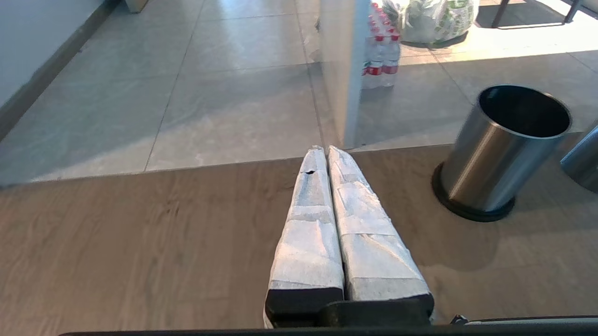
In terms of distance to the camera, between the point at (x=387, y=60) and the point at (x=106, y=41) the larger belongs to the point at (x=106, y=41).
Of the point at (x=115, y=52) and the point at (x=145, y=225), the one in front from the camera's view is the point at (x=145, y=225).
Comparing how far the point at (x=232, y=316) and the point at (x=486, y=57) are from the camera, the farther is the point at (x=486, y=57).
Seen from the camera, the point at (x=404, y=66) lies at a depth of 4.6 feet.
